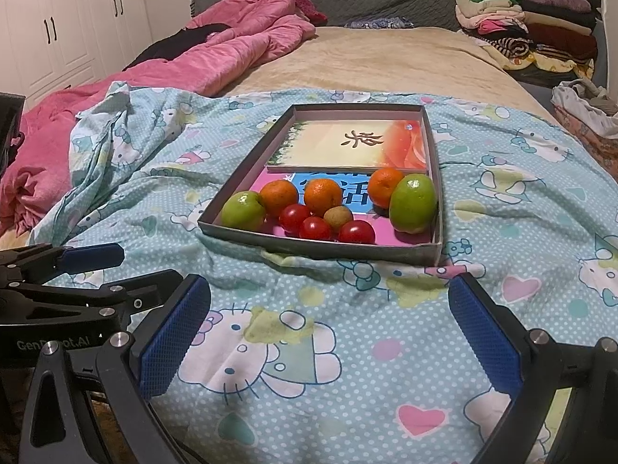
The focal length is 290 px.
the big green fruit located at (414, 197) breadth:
41 mm.
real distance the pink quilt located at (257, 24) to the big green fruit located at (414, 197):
1533 mm.
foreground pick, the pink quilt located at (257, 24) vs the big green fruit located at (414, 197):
The big green fruit.
